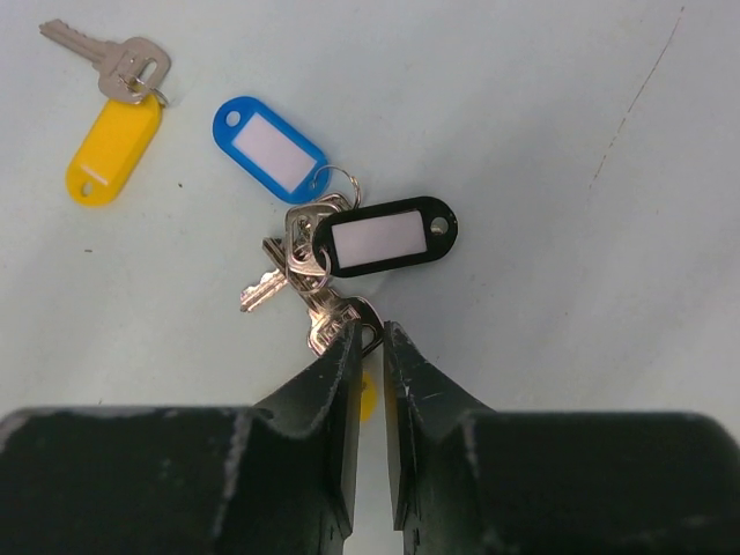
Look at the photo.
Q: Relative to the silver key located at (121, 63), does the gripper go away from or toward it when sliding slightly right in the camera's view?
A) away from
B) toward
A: A
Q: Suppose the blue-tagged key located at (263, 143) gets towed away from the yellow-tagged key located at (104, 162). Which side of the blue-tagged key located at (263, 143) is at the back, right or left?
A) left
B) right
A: A
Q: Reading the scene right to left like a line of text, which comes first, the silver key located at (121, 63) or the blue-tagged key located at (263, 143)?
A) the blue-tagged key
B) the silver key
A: A
